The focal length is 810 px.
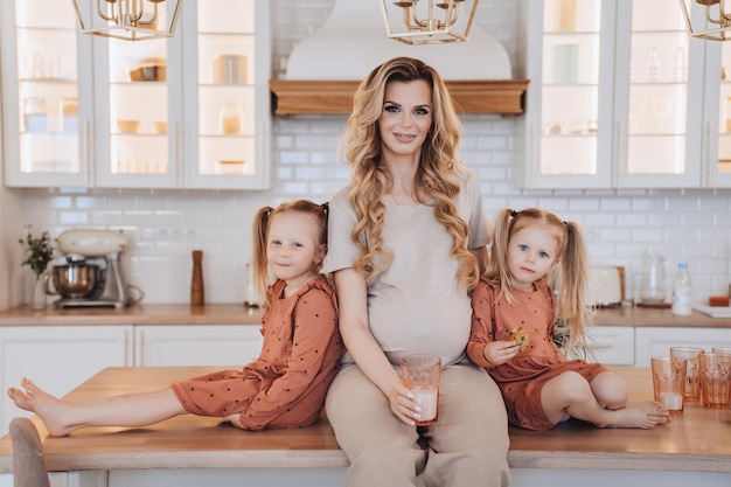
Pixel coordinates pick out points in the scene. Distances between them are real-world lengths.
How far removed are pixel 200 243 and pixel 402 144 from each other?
2.34 meters

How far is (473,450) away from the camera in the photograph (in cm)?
170

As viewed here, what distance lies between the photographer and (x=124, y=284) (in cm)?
412

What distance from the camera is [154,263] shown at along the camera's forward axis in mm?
4250

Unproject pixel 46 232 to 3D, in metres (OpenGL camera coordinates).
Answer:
(-1.62, 0.05, -4.10)

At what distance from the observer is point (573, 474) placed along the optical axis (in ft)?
5.93

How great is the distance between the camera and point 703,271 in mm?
4254

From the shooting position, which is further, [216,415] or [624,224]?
[624,224]

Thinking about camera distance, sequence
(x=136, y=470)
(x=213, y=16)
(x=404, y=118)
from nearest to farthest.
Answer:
(x=136, y=470) < (x=404, y=118) < (x=213, y=16)

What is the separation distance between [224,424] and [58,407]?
1.25 ft

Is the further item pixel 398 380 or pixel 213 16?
pixel 213 16

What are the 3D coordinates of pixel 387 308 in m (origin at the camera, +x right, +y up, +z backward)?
(0.06, -0.17, -2.09)

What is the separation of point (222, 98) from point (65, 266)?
1.11 meters

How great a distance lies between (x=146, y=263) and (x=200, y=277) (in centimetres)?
33

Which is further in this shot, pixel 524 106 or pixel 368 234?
pixel 524 106

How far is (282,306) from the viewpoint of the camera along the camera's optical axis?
2057mm

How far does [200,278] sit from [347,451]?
2569 mm

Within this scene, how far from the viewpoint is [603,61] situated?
3.86 m

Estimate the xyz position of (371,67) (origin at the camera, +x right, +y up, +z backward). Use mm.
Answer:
(30, 815, -3732)

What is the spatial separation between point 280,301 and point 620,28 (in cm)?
256

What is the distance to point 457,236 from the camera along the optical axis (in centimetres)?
212

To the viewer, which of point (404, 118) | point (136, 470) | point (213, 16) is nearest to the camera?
point (136, 470)

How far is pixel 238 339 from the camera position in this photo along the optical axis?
145 inches
